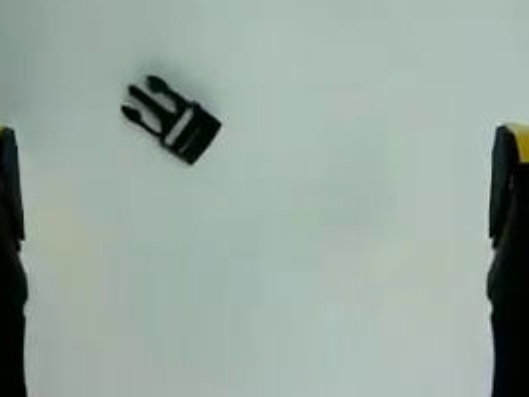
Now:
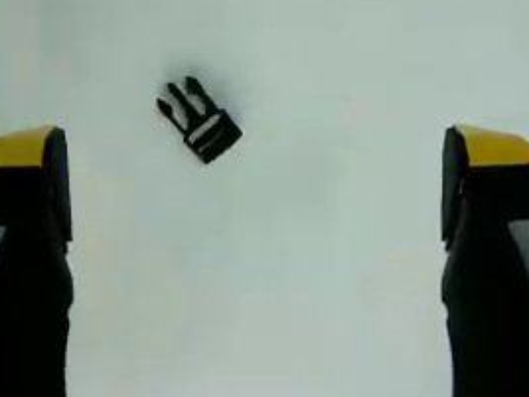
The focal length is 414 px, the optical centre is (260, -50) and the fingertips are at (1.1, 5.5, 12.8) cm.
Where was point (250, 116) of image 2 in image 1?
[225, 107]
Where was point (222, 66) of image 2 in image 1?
[184, 62]
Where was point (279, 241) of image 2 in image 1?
[291, 234]
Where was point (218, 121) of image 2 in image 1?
[192, 117]
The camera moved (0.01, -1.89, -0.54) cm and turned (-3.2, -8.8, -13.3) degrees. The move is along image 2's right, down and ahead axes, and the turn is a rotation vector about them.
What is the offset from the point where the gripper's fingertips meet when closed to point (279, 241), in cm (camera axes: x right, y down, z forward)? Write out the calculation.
Match in image 1: (291, 234)
Lens distortion: too large to triangulate
Estimated depth ≈ 13.6 cm
Right of the camera ≈ 0.8 cm
Down from the camera ≈ 11.7 cm
Offset = (right, down, depth) - fingertips = (0.8, 11.7, 13.6) - (1.1, 5.5, 12.8) = (-0.3, 6.2, 0.8) cm
Would the fingertips close on that exact spot? no
